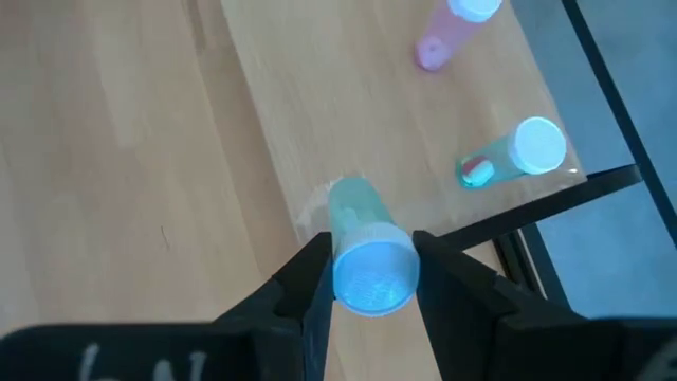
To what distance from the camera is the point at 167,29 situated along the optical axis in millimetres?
357

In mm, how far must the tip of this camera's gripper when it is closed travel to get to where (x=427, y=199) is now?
114

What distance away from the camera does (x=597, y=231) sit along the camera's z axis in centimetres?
131.7

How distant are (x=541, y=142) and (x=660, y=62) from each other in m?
2.017

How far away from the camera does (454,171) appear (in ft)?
0.720

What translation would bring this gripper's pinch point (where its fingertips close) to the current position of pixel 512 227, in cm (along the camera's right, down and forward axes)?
(8.4, 0.3, 7.4)

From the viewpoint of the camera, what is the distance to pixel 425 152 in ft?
0.717

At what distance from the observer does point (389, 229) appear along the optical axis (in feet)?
0.318

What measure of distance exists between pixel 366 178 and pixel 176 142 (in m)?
0.225

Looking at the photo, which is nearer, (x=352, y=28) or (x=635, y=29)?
(x=352, y=28)

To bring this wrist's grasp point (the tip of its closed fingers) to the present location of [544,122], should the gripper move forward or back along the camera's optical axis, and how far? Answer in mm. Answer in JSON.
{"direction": "forward", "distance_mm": 56}

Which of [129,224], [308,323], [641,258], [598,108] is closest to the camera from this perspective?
[308,323]

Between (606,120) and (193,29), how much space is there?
1.693 m

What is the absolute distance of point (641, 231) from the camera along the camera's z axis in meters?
1.352

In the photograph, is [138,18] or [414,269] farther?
[138,18]

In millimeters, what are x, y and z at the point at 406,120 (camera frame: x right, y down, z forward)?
(44, -43, 220)

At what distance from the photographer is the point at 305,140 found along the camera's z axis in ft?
0.683

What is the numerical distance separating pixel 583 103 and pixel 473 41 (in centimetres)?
154.3

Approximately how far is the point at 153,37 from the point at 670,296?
1876 millimetres

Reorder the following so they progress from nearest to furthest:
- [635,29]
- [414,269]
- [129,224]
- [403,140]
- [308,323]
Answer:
[308,323], [414,269], [403,140], [129,224], [635,29]

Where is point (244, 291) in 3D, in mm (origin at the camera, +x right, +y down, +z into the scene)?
(-90, 101, 327)

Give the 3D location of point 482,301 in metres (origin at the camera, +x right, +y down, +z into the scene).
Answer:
(0.027, 0.021, 0.062)

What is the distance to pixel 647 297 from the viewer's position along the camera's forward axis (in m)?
1.305

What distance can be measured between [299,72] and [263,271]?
0.658 feet

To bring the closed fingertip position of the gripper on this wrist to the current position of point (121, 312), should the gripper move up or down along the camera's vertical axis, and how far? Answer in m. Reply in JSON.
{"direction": "down", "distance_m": 0.097}

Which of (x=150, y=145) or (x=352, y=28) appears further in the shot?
(x=150, y=145)

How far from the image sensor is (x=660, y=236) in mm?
1364
